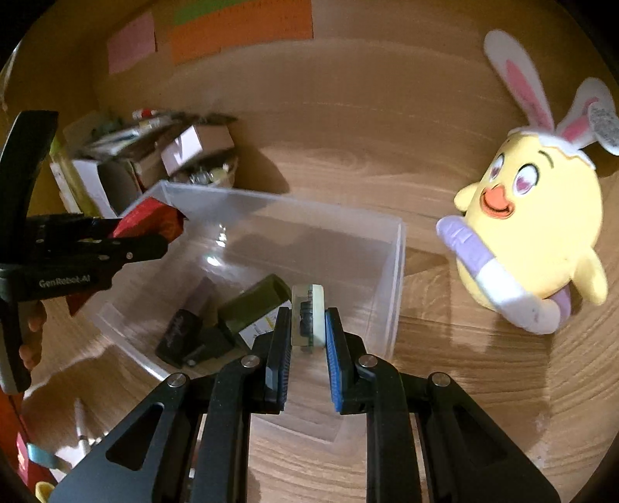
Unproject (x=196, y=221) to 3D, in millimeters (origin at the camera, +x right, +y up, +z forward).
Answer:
(-126, 40, 252)

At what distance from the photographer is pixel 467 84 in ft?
0.508

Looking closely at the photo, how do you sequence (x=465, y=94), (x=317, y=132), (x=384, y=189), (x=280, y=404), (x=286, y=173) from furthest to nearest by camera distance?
1. (x=286, y=173)
2. (x=384, y=189)
3. (x=317, y=132)
4. (x=465, y=94)
5. (x=280, y=404)

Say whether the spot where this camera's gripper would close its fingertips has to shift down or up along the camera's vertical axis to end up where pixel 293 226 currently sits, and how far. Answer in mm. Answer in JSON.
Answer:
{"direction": "up", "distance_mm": 62}

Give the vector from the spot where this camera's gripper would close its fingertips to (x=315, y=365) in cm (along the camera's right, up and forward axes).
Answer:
(0.6, -4.8, 4.2)

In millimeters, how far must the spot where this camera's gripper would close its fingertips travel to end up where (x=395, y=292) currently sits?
52

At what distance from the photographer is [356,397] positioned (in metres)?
0.064

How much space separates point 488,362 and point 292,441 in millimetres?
179

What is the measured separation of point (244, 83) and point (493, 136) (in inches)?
11.86

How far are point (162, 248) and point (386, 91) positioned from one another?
26.2 cm

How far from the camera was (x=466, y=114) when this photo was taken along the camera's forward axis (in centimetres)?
18.0

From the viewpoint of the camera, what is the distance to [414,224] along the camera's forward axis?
0.281 meters

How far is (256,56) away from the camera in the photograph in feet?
0.661

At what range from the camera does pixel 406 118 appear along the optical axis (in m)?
0.213

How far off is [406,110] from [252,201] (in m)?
0.190

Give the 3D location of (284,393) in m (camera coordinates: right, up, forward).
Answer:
(-0.007, -0.046, 0.070)

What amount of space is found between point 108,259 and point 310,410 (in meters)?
0.168

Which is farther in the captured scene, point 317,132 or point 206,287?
point 317,132

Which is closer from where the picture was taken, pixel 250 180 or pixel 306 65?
pixel 306 65

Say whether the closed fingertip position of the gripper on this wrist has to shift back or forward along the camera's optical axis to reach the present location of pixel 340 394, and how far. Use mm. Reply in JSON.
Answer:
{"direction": "back", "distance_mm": 63}

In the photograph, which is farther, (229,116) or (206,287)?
(229,116)

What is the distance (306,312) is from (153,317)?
176 millimetres

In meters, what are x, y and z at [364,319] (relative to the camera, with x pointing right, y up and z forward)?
(0.050, -0.054, 0.197)

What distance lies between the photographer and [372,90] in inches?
7.99

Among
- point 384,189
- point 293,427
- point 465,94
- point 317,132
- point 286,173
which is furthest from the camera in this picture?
point 286,173

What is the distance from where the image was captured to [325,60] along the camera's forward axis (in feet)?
0.629

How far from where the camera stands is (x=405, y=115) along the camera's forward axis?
0.211 m
